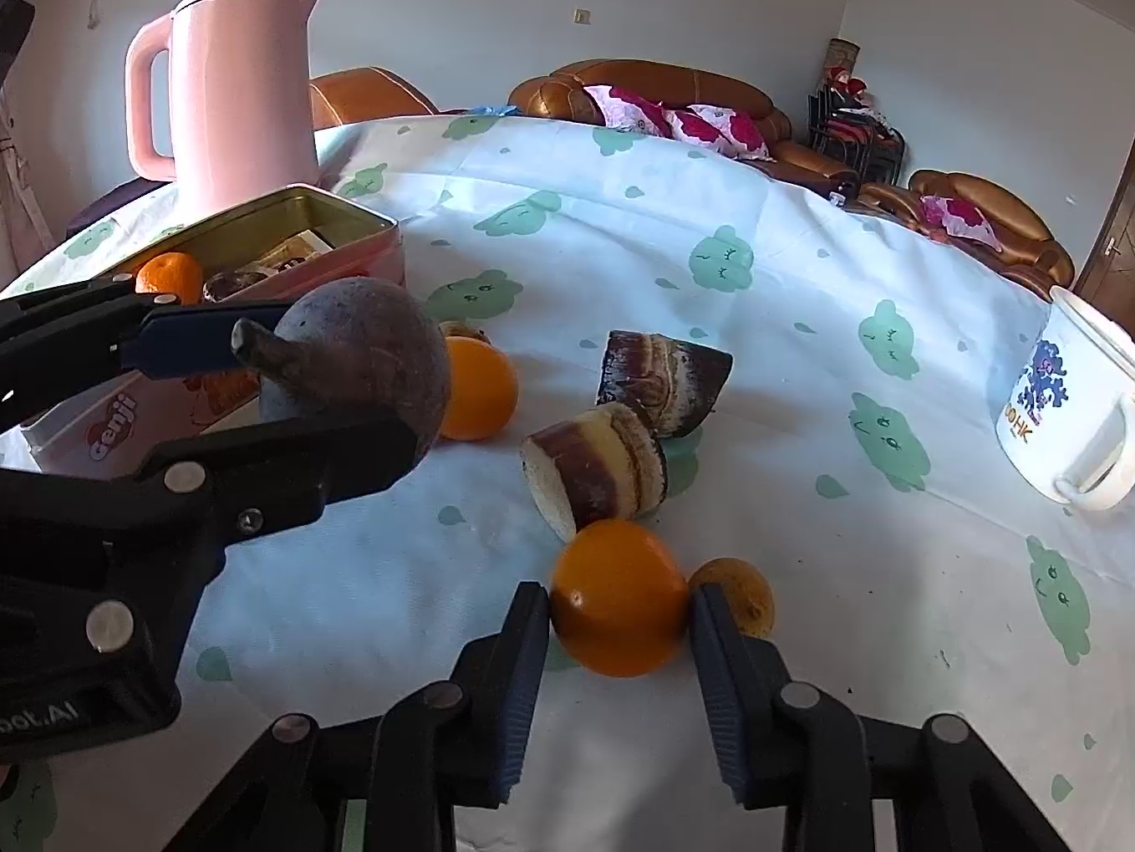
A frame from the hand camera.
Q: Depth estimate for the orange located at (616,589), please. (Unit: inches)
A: ~4.5in
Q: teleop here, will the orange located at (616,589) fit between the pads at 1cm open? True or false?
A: False
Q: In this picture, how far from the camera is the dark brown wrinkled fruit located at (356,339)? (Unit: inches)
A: ~3.6in
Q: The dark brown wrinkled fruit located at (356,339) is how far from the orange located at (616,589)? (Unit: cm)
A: ~7.8cm
